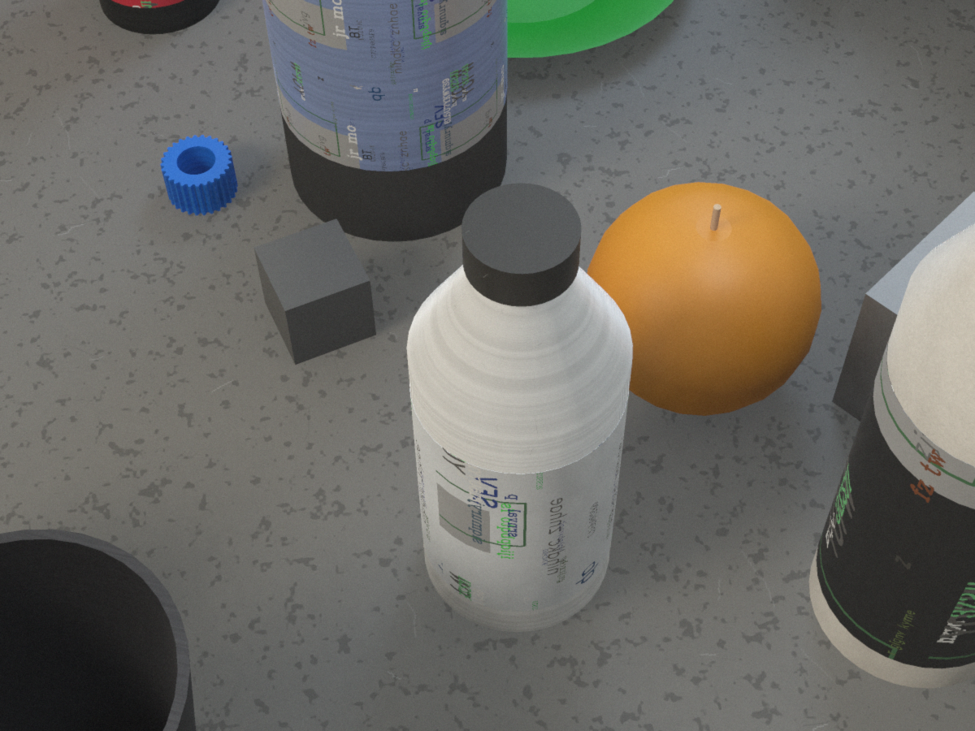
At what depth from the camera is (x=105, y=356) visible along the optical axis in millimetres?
561

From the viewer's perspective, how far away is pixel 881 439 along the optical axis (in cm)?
41.0

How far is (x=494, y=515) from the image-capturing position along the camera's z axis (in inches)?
17.11

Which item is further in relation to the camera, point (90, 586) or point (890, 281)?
point (890, 281)

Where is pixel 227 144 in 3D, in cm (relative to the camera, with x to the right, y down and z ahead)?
(-10.7, -9.1, 62.3)

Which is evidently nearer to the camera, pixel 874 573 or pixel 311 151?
pixel 874 573

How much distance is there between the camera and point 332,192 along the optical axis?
0.578 meters

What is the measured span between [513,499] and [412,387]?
0.042 meters

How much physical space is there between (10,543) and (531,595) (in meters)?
0.161

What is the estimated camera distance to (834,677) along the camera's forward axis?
484mm

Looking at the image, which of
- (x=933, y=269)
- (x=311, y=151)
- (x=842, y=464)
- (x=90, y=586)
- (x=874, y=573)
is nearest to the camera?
(x=933, y=269)

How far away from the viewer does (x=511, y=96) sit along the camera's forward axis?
63.9 cm

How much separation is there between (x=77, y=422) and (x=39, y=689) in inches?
4.93

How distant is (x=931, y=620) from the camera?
445 millimetres

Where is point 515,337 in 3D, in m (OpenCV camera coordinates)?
(0.007, -0.007, 0.389)

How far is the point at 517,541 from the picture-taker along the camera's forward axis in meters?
0.445

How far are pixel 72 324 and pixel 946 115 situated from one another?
363 mm
